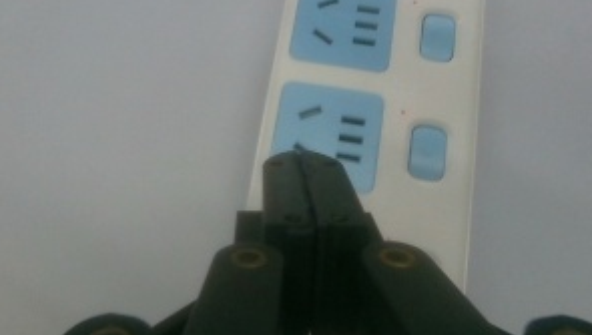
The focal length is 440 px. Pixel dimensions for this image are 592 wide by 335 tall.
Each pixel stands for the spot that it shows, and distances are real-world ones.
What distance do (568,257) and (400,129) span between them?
0.084 metres

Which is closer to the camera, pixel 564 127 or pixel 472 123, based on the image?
pixel 472 123

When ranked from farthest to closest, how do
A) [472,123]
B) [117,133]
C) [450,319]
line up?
[117,133], [472,123], [450,319]

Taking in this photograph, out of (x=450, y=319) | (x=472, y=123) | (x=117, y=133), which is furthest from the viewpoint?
(x=117, y=133)

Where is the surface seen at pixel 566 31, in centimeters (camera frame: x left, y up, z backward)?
(-11.3, 5.8, -19.1)

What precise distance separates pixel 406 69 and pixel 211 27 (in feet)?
0.277

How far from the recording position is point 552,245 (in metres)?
0.171

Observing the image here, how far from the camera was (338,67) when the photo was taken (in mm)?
151

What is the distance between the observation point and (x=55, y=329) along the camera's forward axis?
0.154m

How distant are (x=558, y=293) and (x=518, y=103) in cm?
7.4

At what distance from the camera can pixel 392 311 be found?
0.062 metres

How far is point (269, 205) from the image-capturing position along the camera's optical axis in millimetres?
88

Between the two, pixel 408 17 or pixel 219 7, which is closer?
pixel 408 17

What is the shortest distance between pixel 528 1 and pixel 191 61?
147 mm

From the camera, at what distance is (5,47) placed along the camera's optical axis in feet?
0.582

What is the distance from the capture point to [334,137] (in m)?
0.145

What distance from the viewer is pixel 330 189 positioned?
94mm

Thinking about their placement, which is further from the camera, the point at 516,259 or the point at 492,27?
the point at 492,27

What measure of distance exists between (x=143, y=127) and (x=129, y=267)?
5.6 centimetres

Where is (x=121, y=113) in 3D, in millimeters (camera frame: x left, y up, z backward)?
(72, 22, -174)

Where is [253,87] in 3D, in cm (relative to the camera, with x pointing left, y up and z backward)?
(1.8, 3.3, -17.9)

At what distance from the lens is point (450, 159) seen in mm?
146

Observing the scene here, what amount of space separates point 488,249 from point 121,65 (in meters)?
0.163
